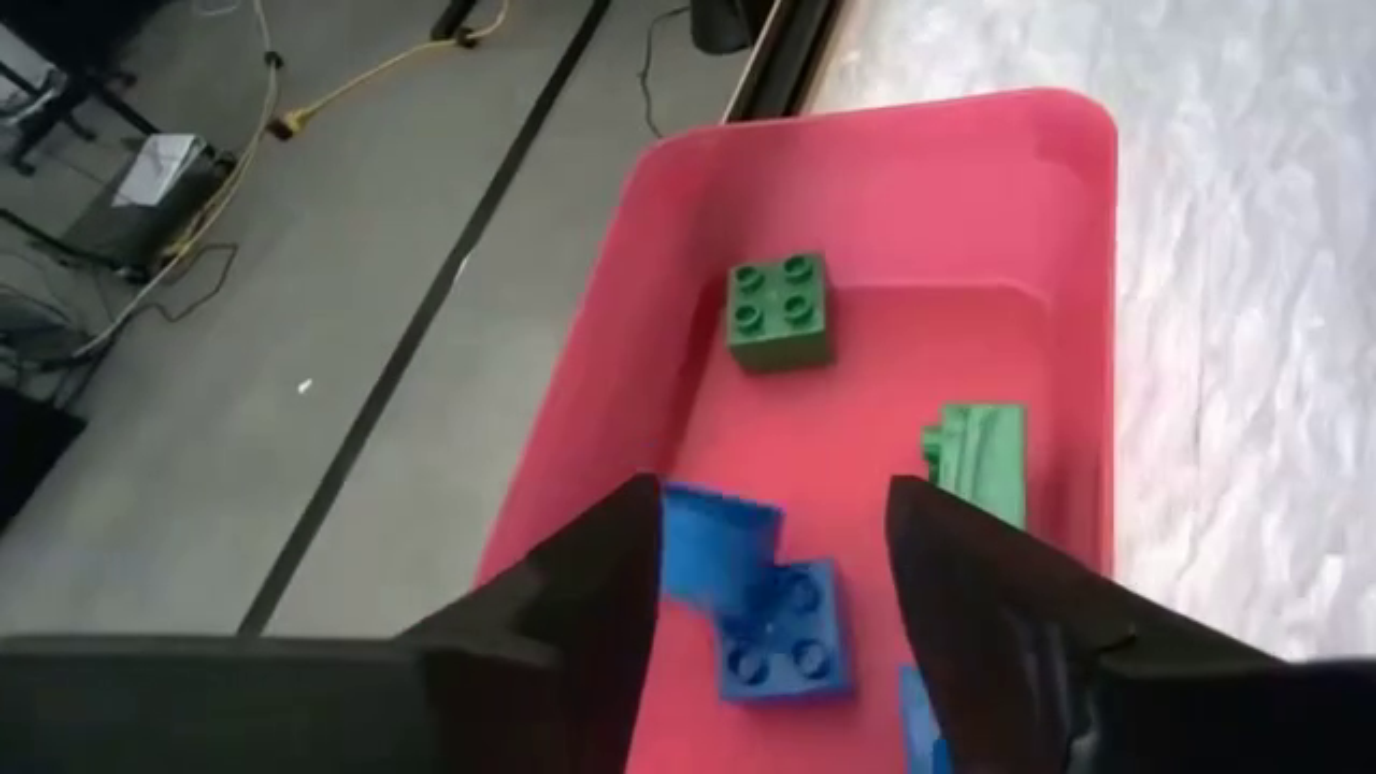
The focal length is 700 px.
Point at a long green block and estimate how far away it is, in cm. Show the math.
Location: (977, 441)
Opposite edges: (929, 466), (1024, 466)
Size in pixels = 1024 − 929 = 95 px
Real size ≈ 2.2 cm
Distance from the camera = focal length × real size ÷ size in pixels = 700 × 2.2 ÷ 95 = 16.2 cm
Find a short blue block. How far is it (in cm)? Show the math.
Location: (723, 527)
Opposite edges: (698, 606), (726, 495)
Size in pixels = √((726 − 698)² + (606 − 495)²) = 114 px
Real size ≈ 2.9 cm
Distance from the camera = focal length × real size ÷ size in pixels = 700 × 2.9 ÷ 114 = 17.8 cm
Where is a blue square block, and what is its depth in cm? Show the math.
Location: (781, 646)
Opposite edges: (774, 569), (787, 700)
Size in pixels = √((787 − 774)² + (700 − 569)²) = 132 px
Real size ≈ 3.1 cm
Distance from the camera = focal length × real size ÷ size in pixels = 700 × 3.1 ÷ 132 = 16.4 cm
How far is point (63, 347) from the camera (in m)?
2.100
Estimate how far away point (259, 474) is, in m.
1.602
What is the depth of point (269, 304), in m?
1.931
